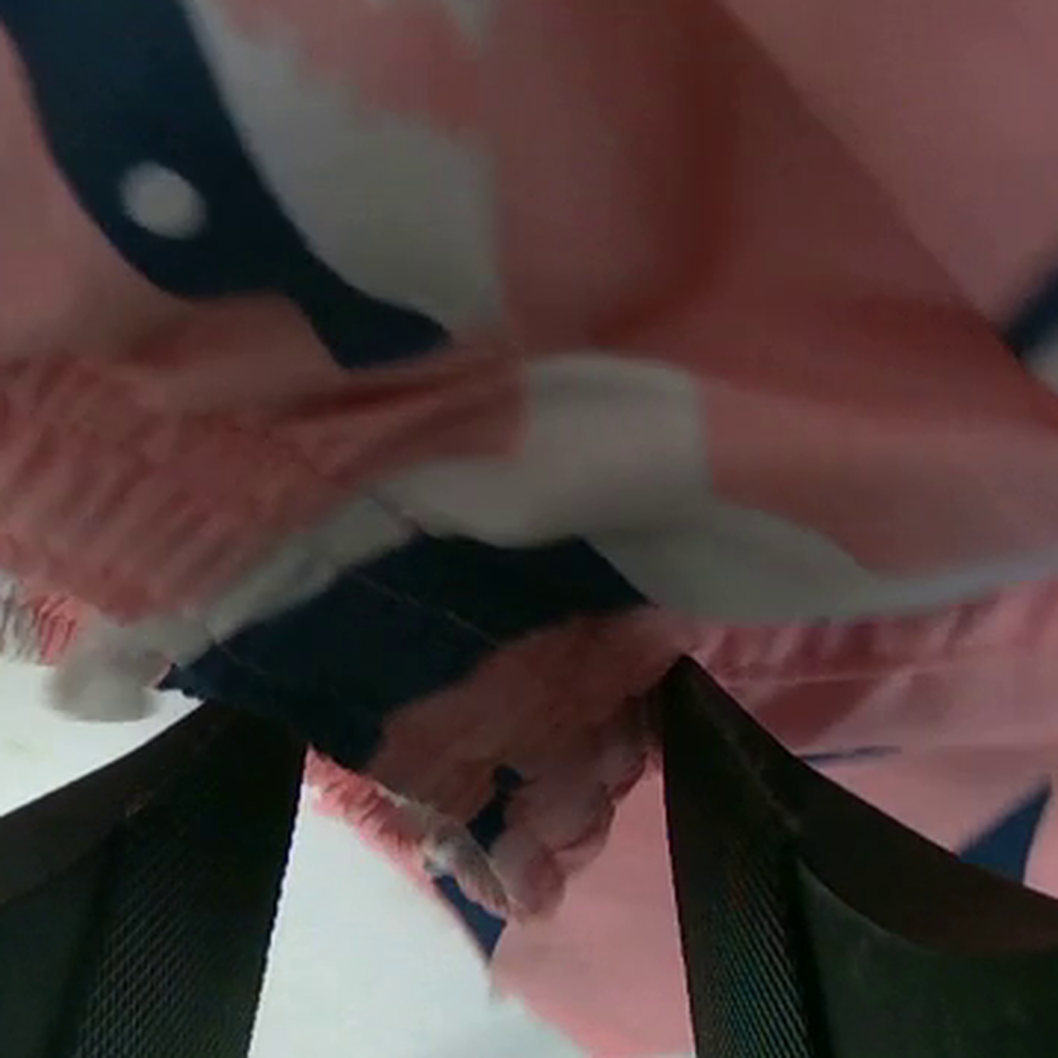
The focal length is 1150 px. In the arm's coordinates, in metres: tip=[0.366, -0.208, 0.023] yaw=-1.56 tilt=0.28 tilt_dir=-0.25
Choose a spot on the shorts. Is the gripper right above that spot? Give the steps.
Shorts: pixel (526, 814)
Where the gripper would land: (487, 669)
Error right in the picture ≈ 0.004 m
Error up in the picture ≈ -0.010 m
Picture right, in the arm's axes = (cos(yaw), sin(yaw)) = (cos(-1.56), sin(-1.56)) = (0.011, -1.000)
Picture up, in the arm's axes = (-sin(yaw), cos(yaw)) = (1.000, 0.011)
Move = error right × picture right + error up × picture up = 0.004 × (0.011, -1.000) + (-0.010) × (1.000, 0.011) = (-0.010, -0.004) m
Goal = tip + move = (0.366, -0.208) + (-0.010, -0.004) = (0.356, -0.212) m
Length of the move = √((-0.010)² + (-0.004)²) = 0.011 m
Lined up (within 0.02 m)? 0.011 < 0.02, so yes
